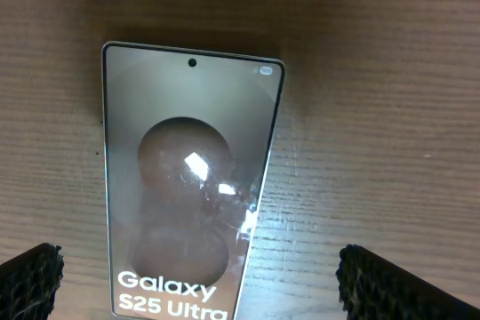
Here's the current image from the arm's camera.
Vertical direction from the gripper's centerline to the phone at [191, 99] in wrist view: up
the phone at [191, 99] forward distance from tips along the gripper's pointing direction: 52 mm
